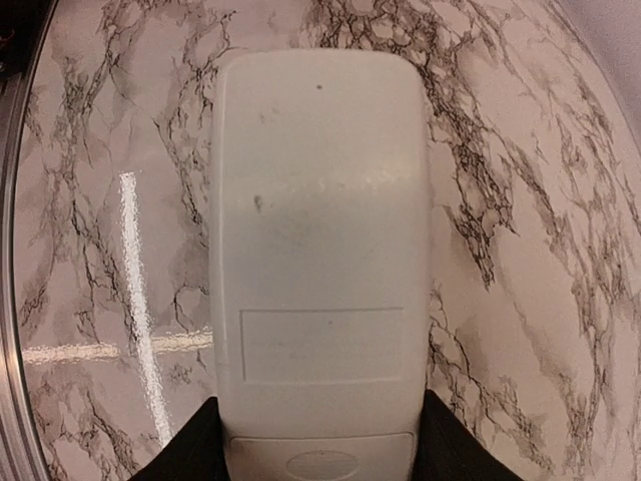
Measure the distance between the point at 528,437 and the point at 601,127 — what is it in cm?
35.3

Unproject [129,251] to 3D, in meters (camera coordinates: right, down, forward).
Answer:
(-0.134, 0.009, 0.228)

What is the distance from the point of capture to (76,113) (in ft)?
0.814

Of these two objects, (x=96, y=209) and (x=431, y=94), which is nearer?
(x=96, y=209)

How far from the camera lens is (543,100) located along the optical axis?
0.295 meters

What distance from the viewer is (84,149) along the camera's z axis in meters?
0.242

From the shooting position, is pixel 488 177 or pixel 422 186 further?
pixel 488 177

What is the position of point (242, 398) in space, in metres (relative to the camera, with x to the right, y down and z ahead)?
(-0.017, 0.039, 0.076)

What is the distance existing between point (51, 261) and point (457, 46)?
1.388 feet

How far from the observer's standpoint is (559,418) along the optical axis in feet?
0.741

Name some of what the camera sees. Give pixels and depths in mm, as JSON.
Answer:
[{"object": "remote", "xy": [316, 251], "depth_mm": 77}, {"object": "closed rectangular panel", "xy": [321, 344], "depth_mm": 77}]

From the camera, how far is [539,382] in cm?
23.2

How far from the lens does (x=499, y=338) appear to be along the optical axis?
0.779 ft

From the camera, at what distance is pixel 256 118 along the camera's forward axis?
0.253 feet

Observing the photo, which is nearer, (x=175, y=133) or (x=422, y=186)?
(x=422, y=186)

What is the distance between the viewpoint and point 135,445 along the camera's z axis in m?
0.198

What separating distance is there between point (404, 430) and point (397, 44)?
0.321m

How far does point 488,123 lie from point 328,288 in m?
0.281
